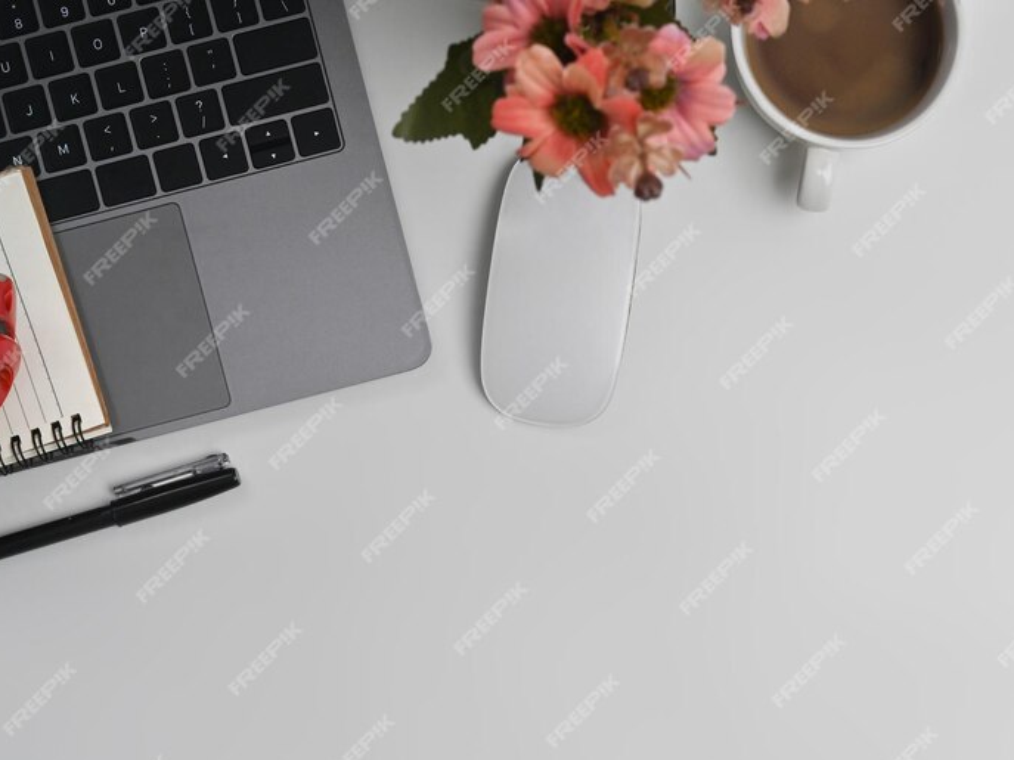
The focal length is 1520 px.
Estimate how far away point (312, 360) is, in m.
0.598
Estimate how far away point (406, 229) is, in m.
0.608
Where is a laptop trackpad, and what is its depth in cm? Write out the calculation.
Position in the image: (145, 319)
Edges: (115, 219), (174, 419)
Span in pixels = √((174 − 115)² + (419 − 219)²) = 209 px
Real span ≈ 8.2 cm
Distance from the camera = focal length × real span ÷ span in pixels = 1520 × 8.2 ÷ 209 = 59.6 cm
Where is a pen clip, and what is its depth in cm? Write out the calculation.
Position in the image: (173, 474)
Edges: (112, 493), (229, 458)
Span in pixels = √((229 − 112)² + (493 − 458)²) = 122 px
Real span ≈ 4.9 cm
Distance from the camera = focal length × real span ÷ span in pixels = 1520 × 4.9 ÷ 122 = 61.0 cm
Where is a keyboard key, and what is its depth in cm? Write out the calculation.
Position in the image: (285, 81)
Edges: (225, 104), (325, 83)
Span in pixels = √((325 − 225)² + (104 − 83)²) = 102 px
Real span ≈ 3.9 cm
Distance from the camera = focal length × real span ÷ span in pixels = 1520 × 3.9 ÷ 102 = 58.1 cm
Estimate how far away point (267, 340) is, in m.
0.596
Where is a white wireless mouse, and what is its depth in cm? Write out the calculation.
Position in the image: (557, 300)
Edges: (542, 424), (571, 176)
Span in pixels = √((571 − 542)² + (424 − 176)²) = 250 px
Real span ≈ 9.8 cm
Distance from the camera = focal length × real span ÷ span in pixels = 1520 × 9.8 ÷ 250 = 59.6 cm
